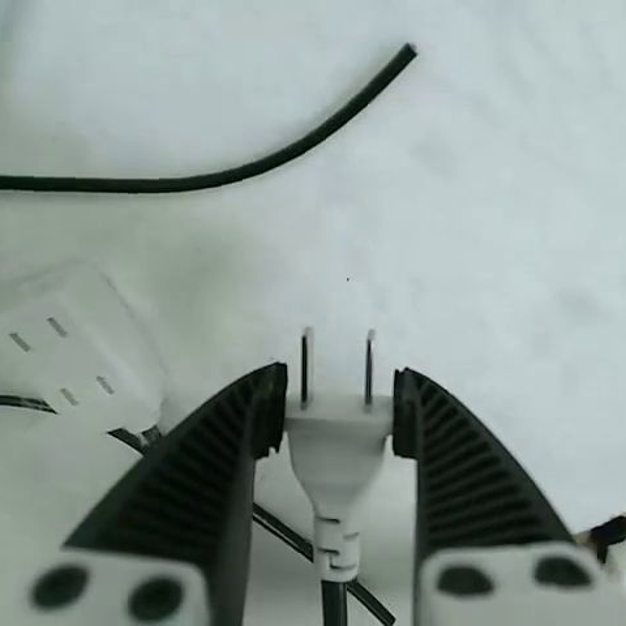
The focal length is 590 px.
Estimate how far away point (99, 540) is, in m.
0.082
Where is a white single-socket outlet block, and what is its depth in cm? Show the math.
Pixel: (69, 338)
Opposite edges: (31, 280), (126, 428)
Apparent size = sqrt((126 - 31)^2 + (428 - 280)^2) = 176 px
Actual size: about 5.4 cm
Distance = focal length * actual size / apparent size = 590 * 5.4 / 176 = 18.1 cm
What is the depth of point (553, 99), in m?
0.150
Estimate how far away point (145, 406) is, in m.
0.187
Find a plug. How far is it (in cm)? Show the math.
Pixel: (337, 431)
Opposite edges: (291, 454), (382, 458)
Apparent size = sqrt((382 - 291)^2 + (458 - 454)^2) = 91 px
Actual size: about 2.0 cm
Distance = focal length * actual size / apparent size = 590 * 2.0 / 91 = 13.0 cm
